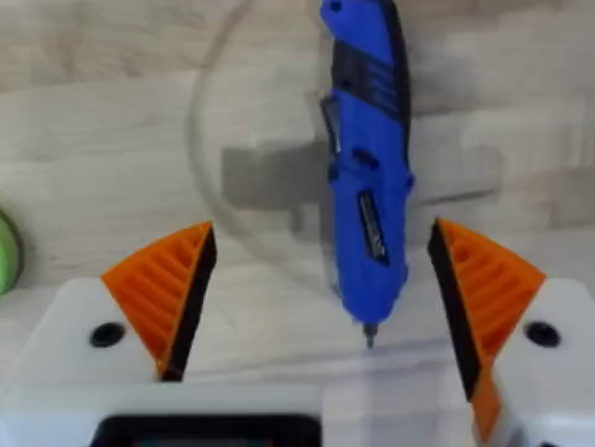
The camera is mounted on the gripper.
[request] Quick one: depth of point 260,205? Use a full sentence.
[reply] From the lens, point 260,205 is about 319 mm away.
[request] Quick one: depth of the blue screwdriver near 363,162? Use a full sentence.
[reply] From the lens, the blue screwdriver near 363,162 is about 270 mm away.
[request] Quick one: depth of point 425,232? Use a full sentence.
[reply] From the lens, point 425,232 is about 326 mm away.
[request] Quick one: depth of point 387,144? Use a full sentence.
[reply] From the lens, point 387,144 is about 267 mm away.
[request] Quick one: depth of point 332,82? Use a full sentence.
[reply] From the lens, point 332,82 is about 269 mm away.
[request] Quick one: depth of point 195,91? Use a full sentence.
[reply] From the lens, point 195,91 is about 295 mm away.
